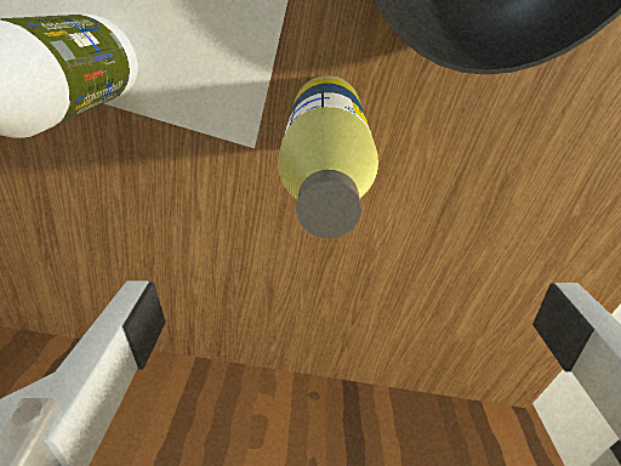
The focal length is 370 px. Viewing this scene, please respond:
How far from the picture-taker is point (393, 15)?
0.242 metres

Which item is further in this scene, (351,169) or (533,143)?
(533,143)

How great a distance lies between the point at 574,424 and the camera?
208.0cm

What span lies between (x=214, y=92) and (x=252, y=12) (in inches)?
2.77

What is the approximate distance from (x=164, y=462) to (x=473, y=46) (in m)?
0.479

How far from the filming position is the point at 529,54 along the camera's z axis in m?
0.247

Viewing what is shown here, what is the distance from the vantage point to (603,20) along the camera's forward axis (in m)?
0.225

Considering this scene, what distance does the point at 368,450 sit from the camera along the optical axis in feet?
1.446

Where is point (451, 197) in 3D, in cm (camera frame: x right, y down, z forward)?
(13.9, -3.5, 36.1)

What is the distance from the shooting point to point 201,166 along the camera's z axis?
0.353m

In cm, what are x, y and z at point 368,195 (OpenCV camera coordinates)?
(5.7, -3.7, 36.4)

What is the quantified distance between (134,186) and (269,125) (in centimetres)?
15.3

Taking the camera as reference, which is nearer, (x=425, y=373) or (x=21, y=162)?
(x=21, y=162)

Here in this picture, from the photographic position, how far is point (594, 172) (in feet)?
1.126

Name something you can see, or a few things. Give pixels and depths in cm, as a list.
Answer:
- bottle [328, 152]: 18.4 cm

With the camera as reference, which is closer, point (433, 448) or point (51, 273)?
point (51, 273)

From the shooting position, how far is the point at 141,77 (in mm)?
310

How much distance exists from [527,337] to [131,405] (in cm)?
48.7
